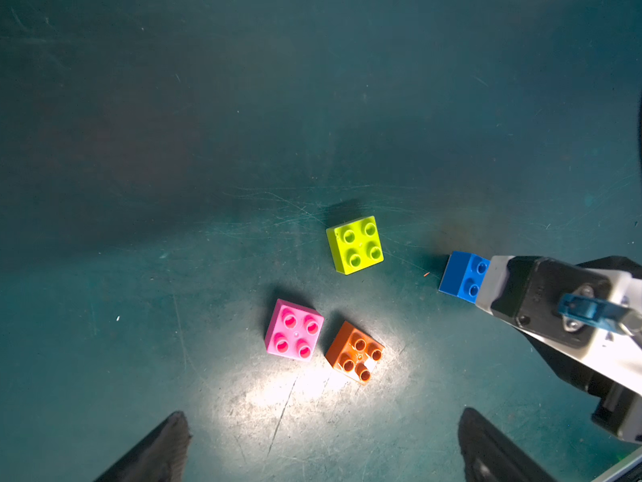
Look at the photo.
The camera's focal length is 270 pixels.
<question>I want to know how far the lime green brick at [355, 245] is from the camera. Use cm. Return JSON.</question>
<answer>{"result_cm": 18.6}</answer>
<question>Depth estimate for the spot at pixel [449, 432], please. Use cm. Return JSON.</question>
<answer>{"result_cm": 24.7}</answer>
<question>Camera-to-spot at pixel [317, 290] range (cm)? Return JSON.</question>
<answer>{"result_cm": 19.9}</answer>
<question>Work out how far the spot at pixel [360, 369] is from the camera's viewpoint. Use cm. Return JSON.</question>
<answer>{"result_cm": 19.3}</answer>
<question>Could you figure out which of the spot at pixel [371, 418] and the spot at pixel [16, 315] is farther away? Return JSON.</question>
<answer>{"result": "spot at pixel [371, 418]"}</answer>
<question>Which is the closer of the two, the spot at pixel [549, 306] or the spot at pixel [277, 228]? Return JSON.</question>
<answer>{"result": "spot at pixel [549, 306]"}</answer>
